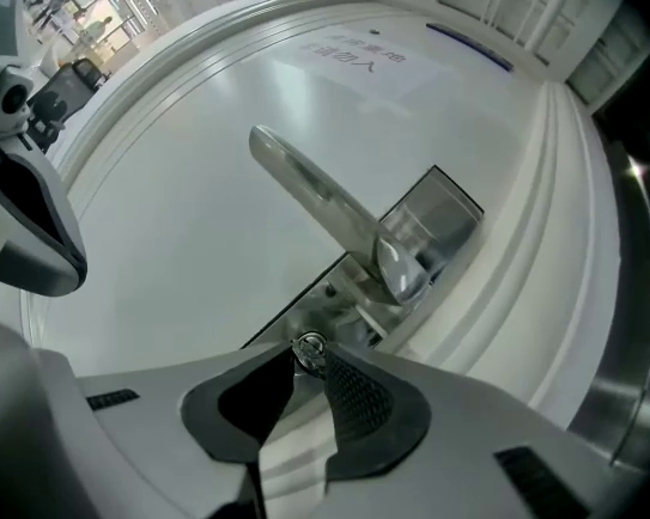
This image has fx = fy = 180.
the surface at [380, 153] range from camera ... 17 cm
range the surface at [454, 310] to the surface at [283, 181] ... 15 cm
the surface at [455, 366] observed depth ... 10 cm
